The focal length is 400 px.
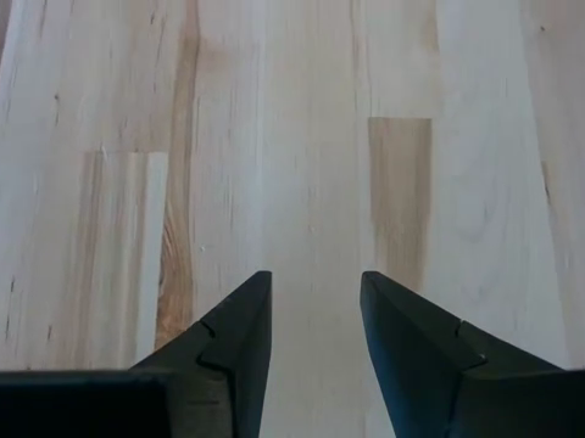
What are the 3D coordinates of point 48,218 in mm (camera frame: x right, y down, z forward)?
(-110, 0, 175)

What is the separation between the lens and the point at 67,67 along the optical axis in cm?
19.2

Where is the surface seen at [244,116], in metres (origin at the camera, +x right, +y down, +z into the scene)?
(-0.023, -0.049, 0.189)

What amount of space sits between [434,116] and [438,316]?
13.9cm

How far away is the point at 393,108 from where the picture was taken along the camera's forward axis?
191mm

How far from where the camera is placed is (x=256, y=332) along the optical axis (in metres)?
0.074

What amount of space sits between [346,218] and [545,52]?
0.135m

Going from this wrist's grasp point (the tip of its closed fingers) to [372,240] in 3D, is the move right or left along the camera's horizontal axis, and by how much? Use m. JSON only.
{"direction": "right", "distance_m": 0.027}

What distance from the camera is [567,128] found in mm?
191

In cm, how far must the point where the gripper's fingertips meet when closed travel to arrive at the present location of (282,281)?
6.3

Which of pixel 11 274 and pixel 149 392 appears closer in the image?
pixel 149 392

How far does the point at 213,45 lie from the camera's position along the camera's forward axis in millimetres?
197

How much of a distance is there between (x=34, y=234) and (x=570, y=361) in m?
0.238

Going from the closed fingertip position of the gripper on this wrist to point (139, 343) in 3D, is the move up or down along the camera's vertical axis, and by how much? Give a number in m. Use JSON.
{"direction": "down", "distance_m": 0.032}

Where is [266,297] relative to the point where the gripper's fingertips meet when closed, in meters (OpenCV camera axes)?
(-0.014, -0.003, -0.022)

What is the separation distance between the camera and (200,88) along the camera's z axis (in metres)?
0.191

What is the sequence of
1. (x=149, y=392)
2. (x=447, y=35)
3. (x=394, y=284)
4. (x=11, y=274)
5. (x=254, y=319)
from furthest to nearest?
(x=447, y=35) → (x=11, y=274) → (x=394, y=284) → (x=254, y=319) → (x=149, y=392)

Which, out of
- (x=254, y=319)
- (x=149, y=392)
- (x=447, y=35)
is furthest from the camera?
(x=447, y=35)

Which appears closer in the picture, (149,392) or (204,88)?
(149,392)

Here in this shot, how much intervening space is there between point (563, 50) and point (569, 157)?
2.30 inches

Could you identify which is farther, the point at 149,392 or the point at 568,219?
the point at 568,219

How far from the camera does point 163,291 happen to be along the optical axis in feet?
0.553

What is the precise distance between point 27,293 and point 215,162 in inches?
3.90

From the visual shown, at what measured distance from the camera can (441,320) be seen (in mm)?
75

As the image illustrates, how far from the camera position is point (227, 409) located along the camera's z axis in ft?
0.178

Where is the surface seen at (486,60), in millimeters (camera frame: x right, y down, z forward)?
(97, -80, 199)

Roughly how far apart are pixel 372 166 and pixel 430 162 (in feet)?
0.091
